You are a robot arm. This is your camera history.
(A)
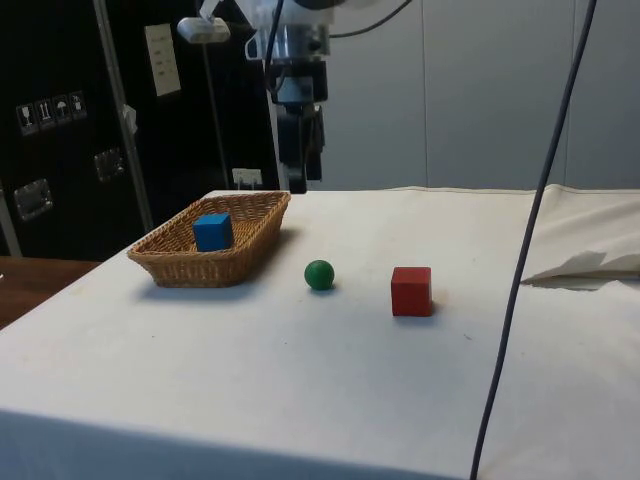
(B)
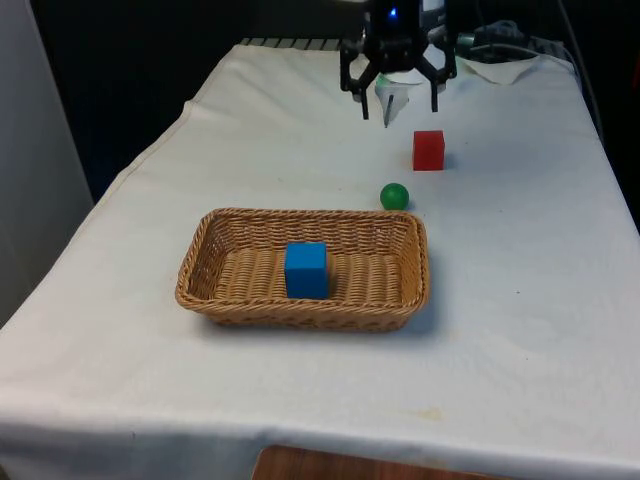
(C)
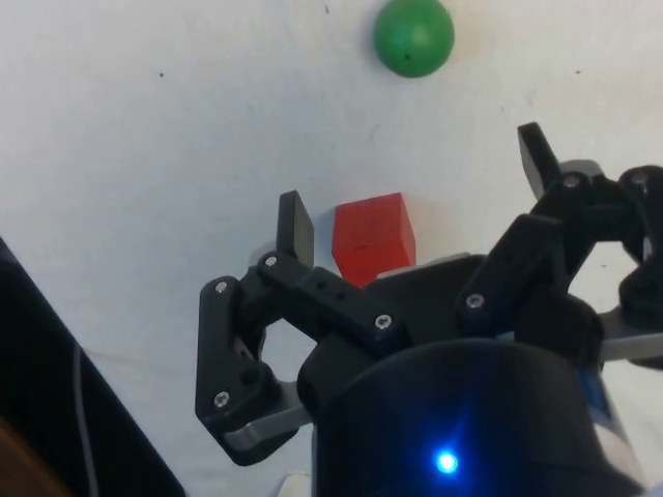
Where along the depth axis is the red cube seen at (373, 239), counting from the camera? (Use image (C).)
0.417 meters

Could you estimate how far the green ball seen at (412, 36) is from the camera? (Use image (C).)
0.328 meters

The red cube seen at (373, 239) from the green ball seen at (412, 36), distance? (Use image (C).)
0.136 meters

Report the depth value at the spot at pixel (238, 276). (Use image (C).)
0.515 meters

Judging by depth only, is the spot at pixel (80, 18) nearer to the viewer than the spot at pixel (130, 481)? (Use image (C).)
yes

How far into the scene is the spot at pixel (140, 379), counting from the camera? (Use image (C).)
0.622 meters

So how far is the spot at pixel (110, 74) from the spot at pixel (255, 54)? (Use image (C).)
0.095 meters

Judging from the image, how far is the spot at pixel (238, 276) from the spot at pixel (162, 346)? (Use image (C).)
0.125 meters

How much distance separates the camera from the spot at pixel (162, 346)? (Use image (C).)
0.584 meters

